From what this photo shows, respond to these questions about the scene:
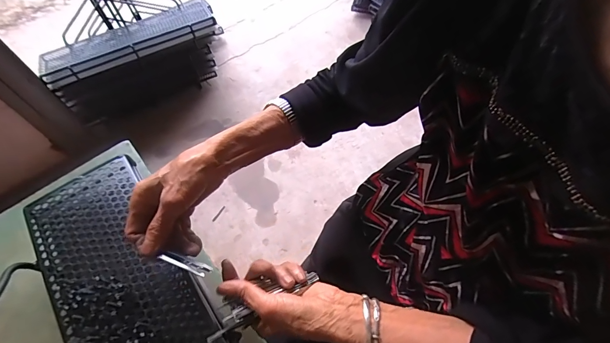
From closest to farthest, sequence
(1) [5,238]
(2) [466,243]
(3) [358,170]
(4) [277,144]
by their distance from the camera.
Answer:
(2) [466,243] < (4) [277,144] < (1) [5,238] < (3) [358,170]

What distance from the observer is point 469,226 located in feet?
0.946

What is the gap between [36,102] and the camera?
3.776ft

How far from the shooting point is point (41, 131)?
1221mm

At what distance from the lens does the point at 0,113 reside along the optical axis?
3.616ft

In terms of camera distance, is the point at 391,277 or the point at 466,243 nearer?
the point at 466,243

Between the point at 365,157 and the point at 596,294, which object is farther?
the point at 365,157

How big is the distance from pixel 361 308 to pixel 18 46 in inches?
93.71

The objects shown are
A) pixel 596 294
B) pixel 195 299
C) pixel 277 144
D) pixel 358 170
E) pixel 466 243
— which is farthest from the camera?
pixel 358 170

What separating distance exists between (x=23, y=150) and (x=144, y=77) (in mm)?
526

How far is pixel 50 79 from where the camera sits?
1.134 meters

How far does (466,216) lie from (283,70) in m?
1.480

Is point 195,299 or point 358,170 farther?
point 358,170

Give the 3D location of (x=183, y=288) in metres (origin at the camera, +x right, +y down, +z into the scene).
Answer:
(-0.140, 0.135, 0.371)

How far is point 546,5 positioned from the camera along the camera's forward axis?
174 millimetres

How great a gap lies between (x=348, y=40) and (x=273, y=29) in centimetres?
41.9

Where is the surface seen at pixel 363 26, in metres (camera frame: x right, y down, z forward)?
(0.315, -0.785, 1.729)

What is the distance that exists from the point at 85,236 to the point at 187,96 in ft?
4.003

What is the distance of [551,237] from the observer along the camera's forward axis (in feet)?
0.783

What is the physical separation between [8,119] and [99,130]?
286 mm

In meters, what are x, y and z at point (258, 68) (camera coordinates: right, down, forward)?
(-0.235, -0.527, 1.631)

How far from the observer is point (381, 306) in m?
0.321

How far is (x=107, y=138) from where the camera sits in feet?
4.595
